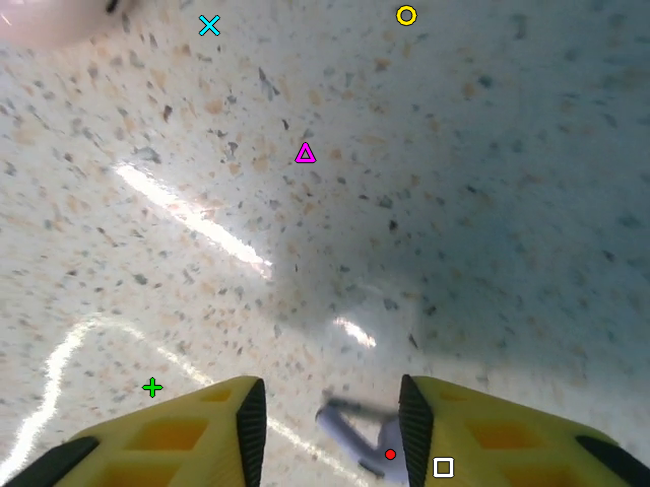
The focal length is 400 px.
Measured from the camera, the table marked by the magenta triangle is 0.091m away.
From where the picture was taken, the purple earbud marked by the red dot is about 0.115m away.
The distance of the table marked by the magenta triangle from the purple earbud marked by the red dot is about 0.089m.
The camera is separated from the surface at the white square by 0.061m.
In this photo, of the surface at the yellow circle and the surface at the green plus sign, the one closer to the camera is the surface at the yellow circle.
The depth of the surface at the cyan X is 0.085m.
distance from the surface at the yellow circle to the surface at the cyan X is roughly 0.042m
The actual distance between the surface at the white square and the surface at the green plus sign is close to 0.102m.
